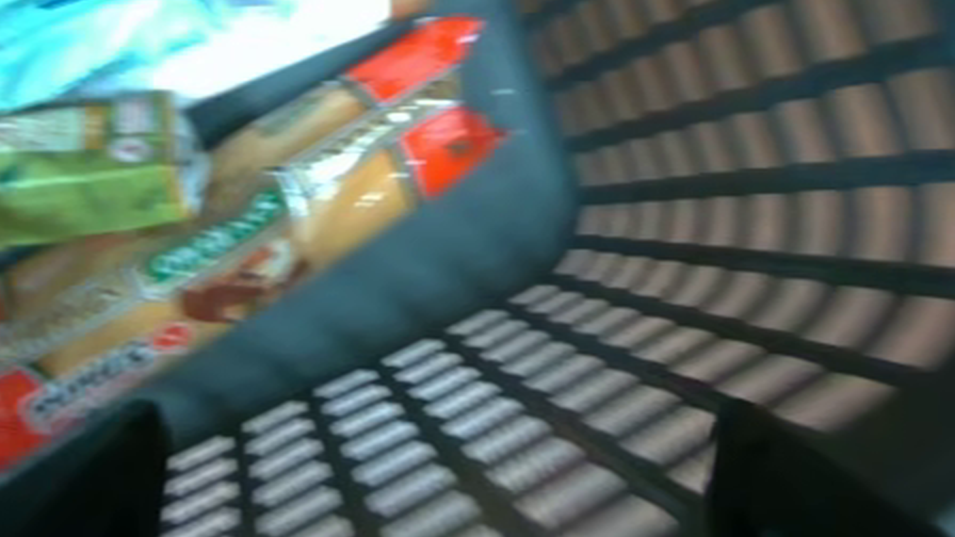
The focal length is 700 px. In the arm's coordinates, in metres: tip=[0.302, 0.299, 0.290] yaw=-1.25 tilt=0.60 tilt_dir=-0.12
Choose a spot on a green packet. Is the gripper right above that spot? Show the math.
Green packet: at (65, 171)
Spot straight below the gripper: (278, 298)
Error right in the picture ≈ -0.088 m
Error up in the picture ≈ 0.053 m
Picture right, in the arm's axes = (cos(yaw), sin(yaw)) = (cos(-1.25), sin(-1.25)) = (0.315, -0.949)
Picture up, in the arm's axes = (-sin(yaw), cos(yaw)) = (0.949, 0.315)
Move = error right × picture right + error up × picture up = -0.088 × (0.315, -0.949) + 0.053 × (0.949, 0.315) = (0.023, 0.100) m
Target = tip + move = (0.302, 0.299) + (0.023, 0.100) = (0.325, 0.399) m
Length of the move = √(0.023² + 0.100²) = 0.103 m
Lined up (within 0.02 m)? 0.103 ≥ 0.02, so no
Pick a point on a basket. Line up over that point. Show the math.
Basket: at (764, 224)
Spot straight below the gripper: (278, 298)
Error right in the picture ≈ 0.176 m
Error up in the picture ≈ 0.037 m
Picture right, in the arm's axes = (cos(yaw), sin(yaw)) = (cos(-1.25), sin(-1.25)) = (0.315, -0.949)
Picture up, in the arm's axes = (-sin(yaw), cos(yaw)) = (0.949, 0.315)
Move = error right × picture right + error up × picture up = 0.176 × (0.315, -0.949) + 0.037 × (0.949, 0.315) = (0.091, -0.155) m
Target = tip + move = (0.302, 0.299) + (0.091, -0.155) = (0.393, 0.144) m
Length of the move = √(0.091² + (-0.155)²) = 0.180 m
Lined up to begin with (within 0.02 m)? 0.180 ≥ 0.02, so no
